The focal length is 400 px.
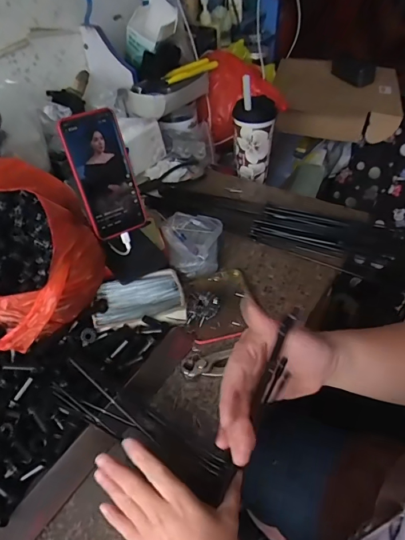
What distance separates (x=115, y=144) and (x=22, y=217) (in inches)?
6.25

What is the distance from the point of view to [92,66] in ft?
2.83

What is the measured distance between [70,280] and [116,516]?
10.41 inches

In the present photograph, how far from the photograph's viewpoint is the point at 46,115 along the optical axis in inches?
28.64

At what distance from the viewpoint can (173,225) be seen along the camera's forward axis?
27.06 inches

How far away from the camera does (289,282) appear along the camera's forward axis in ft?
2.02

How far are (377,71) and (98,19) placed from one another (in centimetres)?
76.9

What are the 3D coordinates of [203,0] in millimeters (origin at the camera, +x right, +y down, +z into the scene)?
(2, -730, 1077)

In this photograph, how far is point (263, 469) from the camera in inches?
23.69

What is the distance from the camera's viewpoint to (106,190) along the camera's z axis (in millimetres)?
542

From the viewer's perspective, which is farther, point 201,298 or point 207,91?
point 207,91

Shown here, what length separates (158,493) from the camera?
1.203ft

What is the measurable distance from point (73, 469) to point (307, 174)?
0.97m

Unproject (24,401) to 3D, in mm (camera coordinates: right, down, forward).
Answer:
(-206, 152, 460)

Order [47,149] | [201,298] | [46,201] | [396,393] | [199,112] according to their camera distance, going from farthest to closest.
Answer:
1. [199,112]
2. [47,149]
3. [201,298]
4. [46,201]
5. [396,393]

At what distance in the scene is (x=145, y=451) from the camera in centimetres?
38.1

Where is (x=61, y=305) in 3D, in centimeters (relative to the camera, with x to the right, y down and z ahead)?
(-18.0, 4.5, 50.9)

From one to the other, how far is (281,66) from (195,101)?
0.41 metres

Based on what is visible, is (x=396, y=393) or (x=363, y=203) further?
(x=363, y=203)

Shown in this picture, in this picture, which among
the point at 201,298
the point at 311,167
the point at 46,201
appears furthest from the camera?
the point at 311,167

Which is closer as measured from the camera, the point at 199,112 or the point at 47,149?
the point at 47,149

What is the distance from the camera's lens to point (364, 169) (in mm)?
1338
